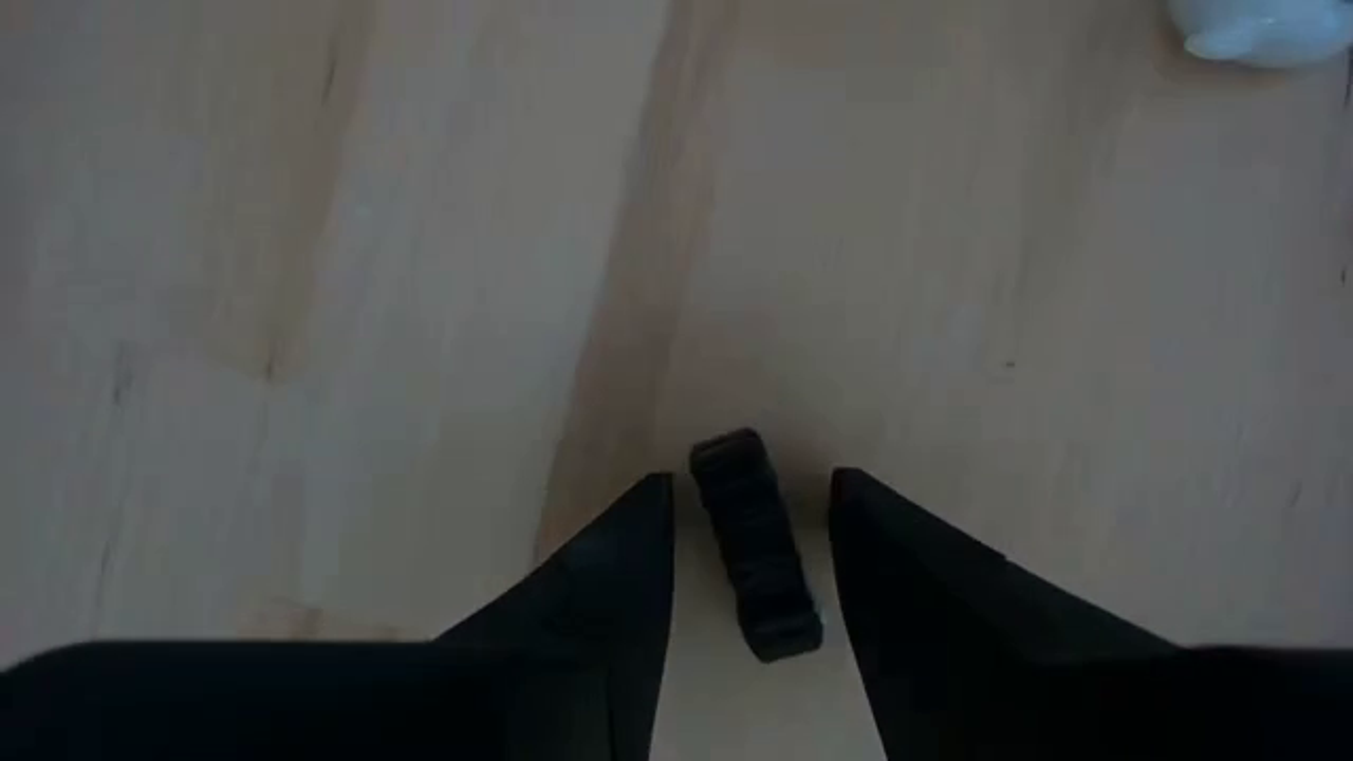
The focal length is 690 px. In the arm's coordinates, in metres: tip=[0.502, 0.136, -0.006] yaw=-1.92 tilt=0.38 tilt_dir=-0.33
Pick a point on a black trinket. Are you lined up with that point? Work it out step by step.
Black trinket: at (755, 548)
Spot straight below the gripper: (747, 500)
Offset right in the image ≈ 0.001 m
Offset up in the image ≈ -0.006 m
Image right, in the arm's axes = (cos(yaw), sin(yaw)) = (cos(-1.92), sin(-1.92)) = (-0.342, -0.940)
Image up, in the arm's axes = (-sin(yaw), cos(yaw)) = (0.940, -0.342)
Move = offset right × image right + offset up × image up = 0.001 × (-0.342, -0.940) + (-0.006) × (0.940, -0.342) = (-0.006, 0.001) m
Goal = tip + move = (0.502, 0.136) + (-0.006, 0.001) = (0.496, 0.137) m
Distance to move = √((-0.006)² + 0.001²) = 0.006 m
Lined up (within 0.02 m)? 0.006 < 0.02, so yes
